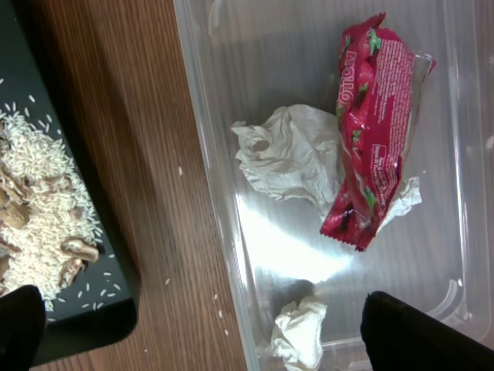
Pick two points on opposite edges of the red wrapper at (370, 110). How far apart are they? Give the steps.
Physical size: about 12.6 cm
Edges: (333, 237), (393, 32)
Apparent size = sqrt((393 - 333)^2 + (237 - 32)^2) = 214 px
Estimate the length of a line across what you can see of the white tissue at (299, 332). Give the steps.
Physical size: about 3.4 cm
Edges: (272, 331), (320, 334)
Apparent size = sqrt((320 - 272)^2 + (334 - 331)^2) = 48 px
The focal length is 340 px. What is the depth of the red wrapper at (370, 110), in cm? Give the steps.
Depth = focal length * physical size / apparent size = 340 * 12.6 / 214 = 20.0 cm
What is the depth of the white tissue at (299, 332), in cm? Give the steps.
Depth = focal length * physical size / apparent size = 340 * 3.4 / 48 = 24.1 cm
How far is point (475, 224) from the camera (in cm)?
25.2
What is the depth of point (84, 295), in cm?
26.9
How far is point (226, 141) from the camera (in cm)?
24.5
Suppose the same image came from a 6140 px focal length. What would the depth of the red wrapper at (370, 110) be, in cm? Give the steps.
Depth = focal length * physical size / apparent size = 6140 * 12.6 / 214 = 361.5 cm
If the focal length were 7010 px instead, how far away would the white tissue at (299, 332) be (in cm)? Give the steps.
Depth = focal length * physical size / apparent size = 7010 * 3.4 / 48 = 496.5 cm
